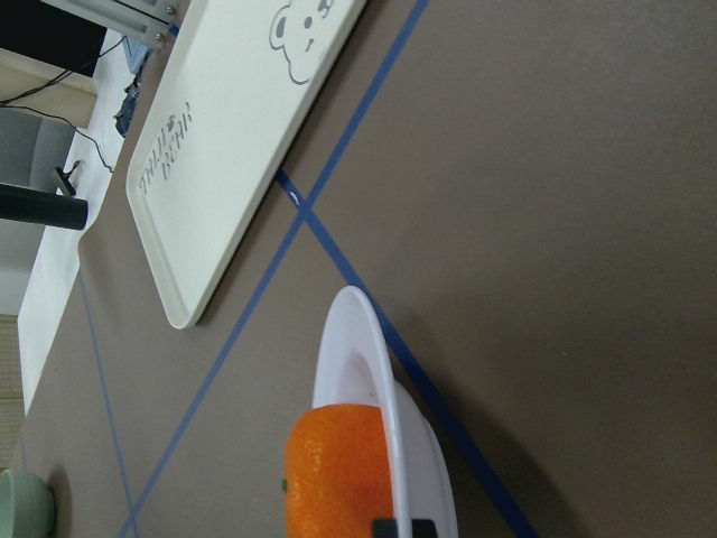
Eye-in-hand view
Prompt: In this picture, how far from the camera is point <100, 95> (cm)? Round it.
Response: It's roughly 119cm from the lens.

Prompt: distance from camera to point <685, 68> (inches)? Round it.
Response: I'd say 8in.

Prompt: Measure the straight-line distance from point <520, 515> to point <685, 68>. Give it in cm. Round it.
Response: Roughly 20cm.

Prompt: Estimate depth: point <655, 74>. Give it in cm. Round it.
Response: Roughly 21cm.

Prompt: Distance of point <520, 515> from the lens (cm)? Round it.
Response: 23cm or so.

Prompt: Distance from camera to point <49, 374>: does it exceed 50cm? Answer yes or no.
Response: yes

